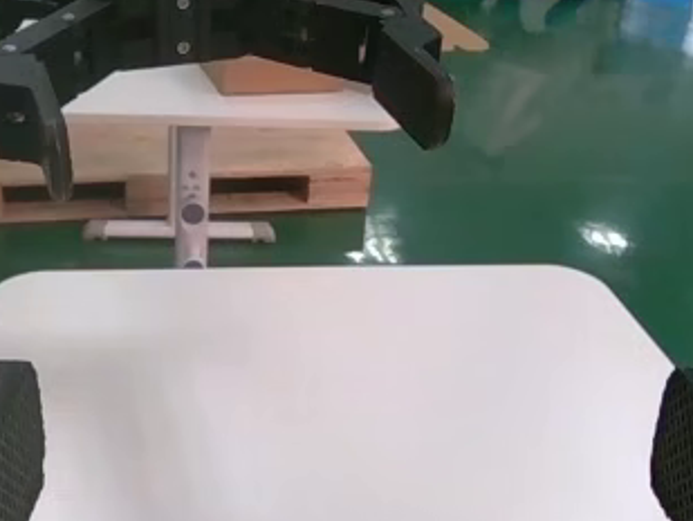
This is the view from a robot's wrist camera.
Along the camera's depth axis, how much farther is the spot at pixel 442,171 than the spot at pixel 93,443? (Unit: cm) A rough figure will do. Digits only.
233
The spot at pixel 128,436 — depth? (Unit: cm) A rough figure will do. Digits only.
70
From this vantage point, how far off is the spot at pixel 682,328? (Unit: cm) A rough figure will do. Digits only.
232
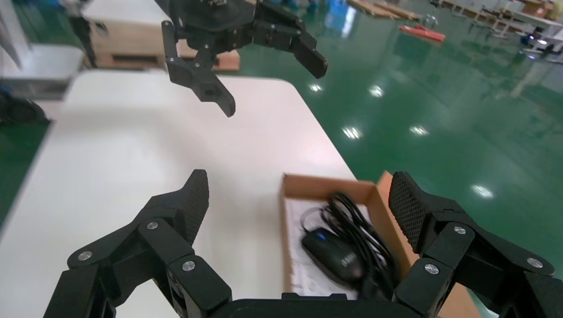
Along the camera's depth axis, how much farther is the spot at pixel 230,58 than the box at 319,186? (Unit: cm) A rough figure will do. Digits only.
211
The spot at pixel 145,168 — depth? (Unit: cm) A rough figure will do. Digits only.
53
From this vantage point, how far off is the spot at pixel 251,242? (Unit: cm) A rough figure will do. Digits only.
45
